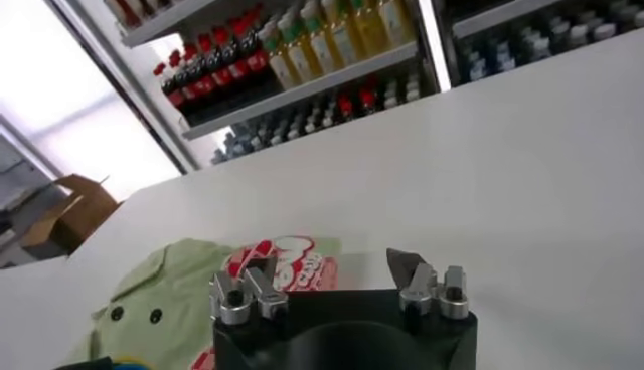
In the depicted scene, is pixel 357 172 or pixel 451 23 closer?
pixel 357 172

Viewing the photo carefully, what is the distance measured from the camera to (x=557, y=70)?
37.3cm

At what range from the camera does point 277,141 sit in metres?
1.20

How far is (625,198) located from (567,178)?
0.129 ft

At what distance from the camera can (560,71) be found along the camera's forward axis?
370 mm

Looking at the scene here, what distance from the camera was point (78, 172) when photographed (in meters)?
2.51

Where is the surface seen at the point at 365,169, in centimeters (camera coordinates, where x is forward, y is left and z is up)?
(39.0, -4.8, 2.0)

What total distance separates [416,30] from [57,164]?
2.83m

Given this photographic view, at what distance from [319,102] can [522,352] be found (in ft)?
3.94

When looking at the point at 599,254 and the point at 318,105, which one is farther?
the point at 318,105

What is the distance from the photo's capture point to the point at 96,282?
46.2 centimetres

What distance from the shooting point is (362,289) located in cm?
26.5

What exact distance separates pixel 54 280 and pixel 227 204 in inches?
12.62

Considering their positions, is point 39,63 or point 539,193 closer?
point 539,193

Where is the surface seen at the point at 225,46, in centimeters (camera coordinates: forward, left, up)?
(104.4, 31.7, 44.5)

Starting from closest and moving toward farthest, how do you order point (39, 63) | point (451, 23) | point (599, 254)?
point (599, 254)
point (451, 23)
point (39, 63)

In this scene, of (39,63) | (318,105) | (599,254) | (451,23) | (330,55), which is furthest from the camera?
(39,63)

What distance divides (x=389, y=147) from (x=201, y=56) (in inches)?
36.64

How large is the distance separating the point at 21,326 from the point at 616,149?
70.6 cm

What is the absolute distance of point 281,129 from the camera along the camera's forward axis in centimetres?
125.7

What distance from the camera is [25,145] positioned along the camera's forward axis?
7.758ft

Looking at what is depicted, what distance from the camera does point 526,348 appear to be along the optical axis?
184 millimetres

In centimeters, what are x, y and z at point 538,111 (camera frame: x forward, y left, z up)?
(33.5, -21.9, 7.7)
